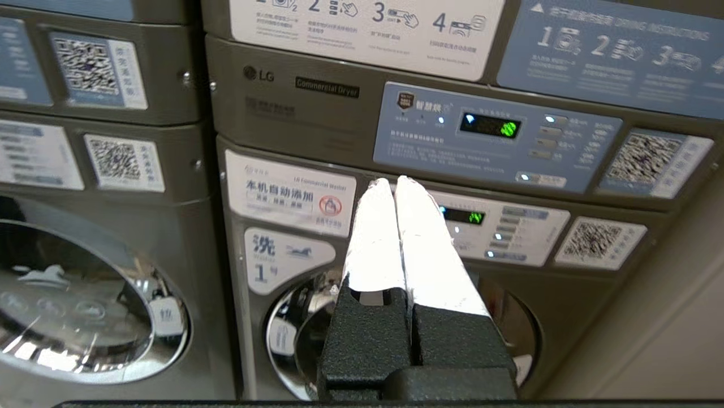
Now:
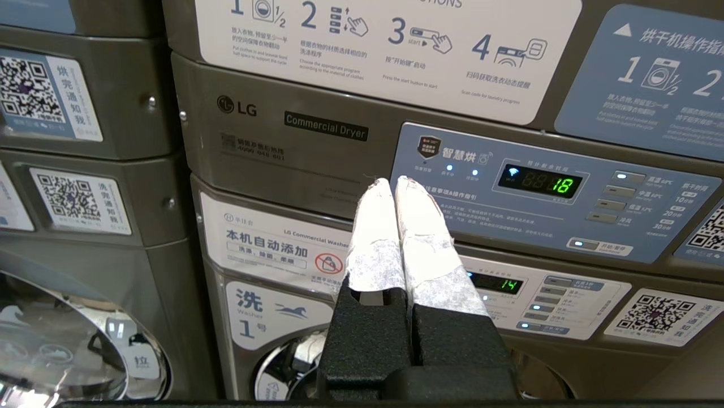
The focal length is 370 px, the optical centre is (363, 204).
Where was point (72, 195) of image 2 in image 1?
[117, 157]
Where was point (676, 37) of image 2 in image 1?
[573, 12]
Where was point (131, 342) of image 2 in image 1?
[154, 296]
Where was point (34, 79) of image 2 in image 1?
[97, 58]
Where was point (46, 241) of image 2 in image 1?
[92, 199]
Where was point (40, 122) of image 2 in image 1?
[98, 94]
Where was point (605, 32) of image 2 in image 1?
[525, 9]
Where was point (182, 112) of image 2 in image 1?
[212, 83]
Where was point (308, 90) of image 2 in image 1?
[314, 59]
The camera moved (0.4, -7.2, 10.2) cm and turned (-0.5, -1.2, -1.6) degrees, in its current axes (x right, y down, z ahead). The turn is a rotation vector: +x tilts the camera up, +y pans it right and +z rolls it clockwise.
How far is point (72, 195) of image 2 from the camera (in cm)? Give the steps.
Match in image 1: (117, 157)
Lens distortion: small
Corrected for the turn = (117, 157) rotated by (0.5, 1.2, 1.6) degrees = (129, 148)
Parallax in x = 129 - 72 = 57 px
Pixels from centre = 129 - 363 = -234 px
Depth = (focal length × move right - pixels from centre × move ahead) / parallax = (370 × 0.4 - (-234) × 10.2) / 57 = (148 - (-2386.8)) / 57 = 2534.8 / 57 = 44.5 cm
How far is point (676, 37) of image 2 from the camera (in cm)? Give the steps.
Match in image 1: (573, 12)
Lens distortion: small
Corrected for the turn = (573, 12) rotated by (0.5, 1.2, 1.6) degrees = (590, 12)
Parallax in x = 590 - 676 = -86 px
Pixels from centre = 590 - 363 = 227 px
Depth = (focal length × move right - pixels from centre × move ahead) / parallax = (370 × 0.4 - 227 × 10.2) / (-86) = (148 - 2315.4) / (-86) = -2167.4 / (-86) = 25.2 cm
